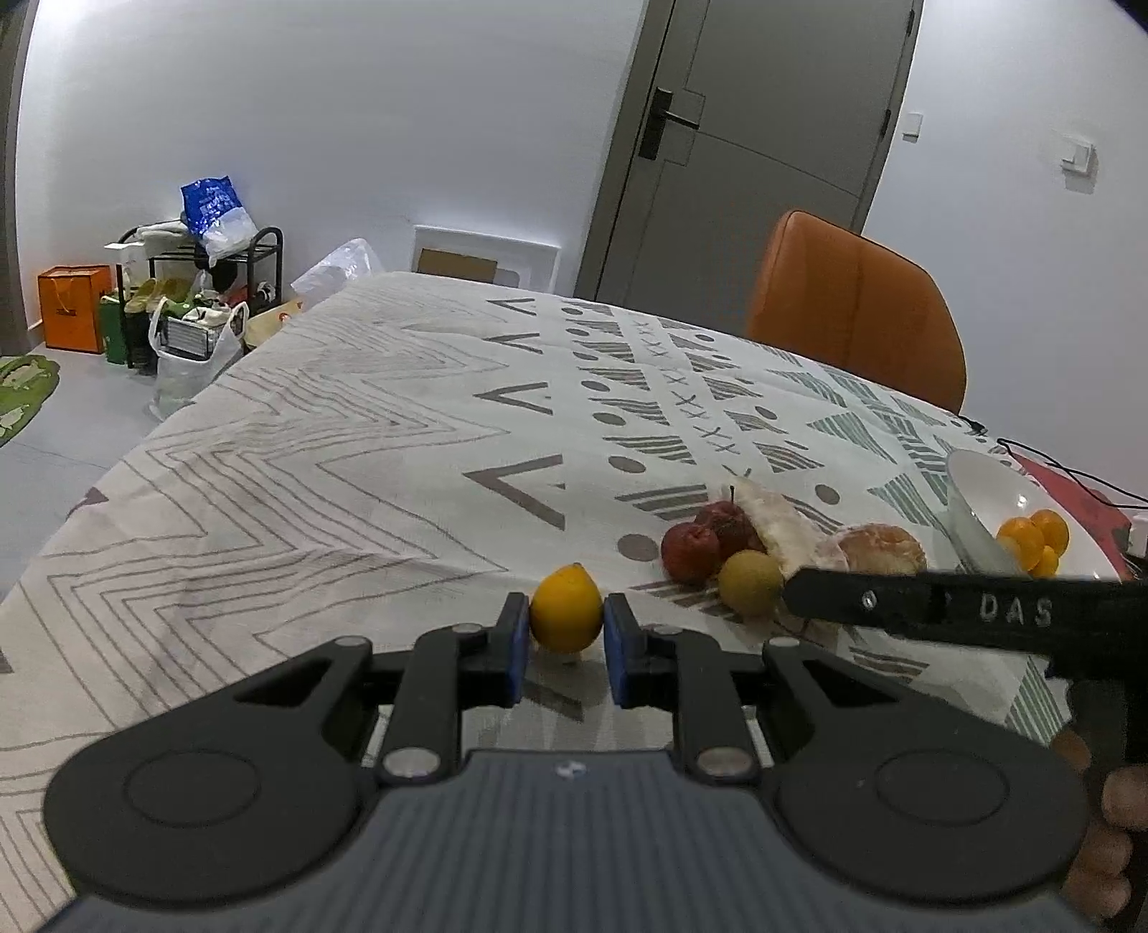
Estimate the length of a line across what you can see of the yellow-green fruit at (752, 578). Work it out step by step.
Real size ≈ 2.6 cm
Endpoints: (735, 615), (765, 554)
Apparent size = √((765 - 735)² + (615 - 554)²) = 68 px
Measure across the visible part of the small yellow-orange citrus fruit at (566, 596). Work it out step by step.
Real size ≈ 2.6 cm
Endpoints: (566, 565), (566, 654)
Apparent size = 654 - 565 = 89 px
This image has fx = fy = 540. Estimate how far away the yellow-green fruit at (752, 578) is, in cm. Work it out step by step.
Depth = focal length · real size / apparent size = 540 · 2.6 / 68 = 20.6 cm
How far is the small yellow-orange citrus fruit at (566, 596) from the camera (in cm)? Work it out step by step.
Depth = focal length · real size / apparent size = 540 · 2.6 / 89 = 15.8 cm
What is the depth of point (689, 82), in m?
1.245
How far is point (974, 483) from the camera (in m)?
0.310
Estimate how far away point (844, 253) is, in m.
0.717
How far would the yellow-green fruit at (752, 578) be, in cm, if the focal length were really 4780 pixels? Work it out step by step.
Depth = focal length · real size / apparent size = 4780 · 2.6 / 68 = 182.8 cm
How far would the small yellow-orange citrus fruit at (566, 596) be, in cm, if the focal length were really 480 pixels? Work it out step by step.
Depth = focal length · real size / apparent size = 480 · 2.6 / 89 = 14.0 cm
